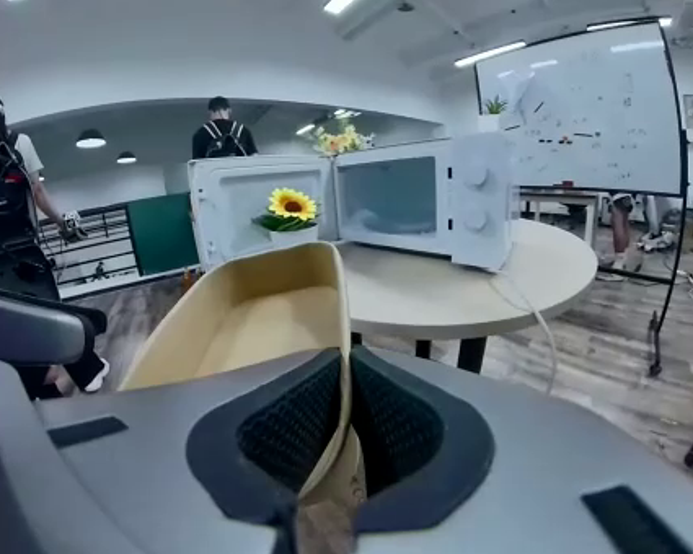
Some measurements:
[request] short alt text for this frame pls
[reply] Robot gripper at work near a round table
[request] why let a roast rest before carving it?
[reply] Resting lets the juices settle back through the meat so less runs out when you cut it.
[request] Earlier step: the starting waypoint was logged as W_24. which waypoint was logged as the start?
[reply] The starting waypoint was logged as W_24.
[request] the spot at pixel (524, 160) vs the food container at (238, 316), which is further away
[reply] the spot at pixel (524, 160)
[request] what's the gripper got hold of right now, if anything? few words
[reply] a tan paper tray
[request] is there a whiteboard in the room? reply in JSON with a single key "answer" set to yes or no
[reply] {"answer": "yes"}
